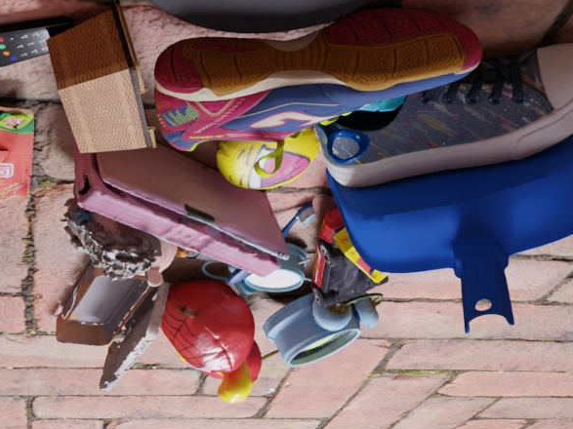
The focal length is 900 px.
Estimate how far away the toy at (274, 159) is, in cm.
79.5
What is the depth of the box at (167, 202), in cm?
80.8
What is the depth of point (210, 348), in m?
1.038
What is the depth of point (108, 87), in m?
0.647
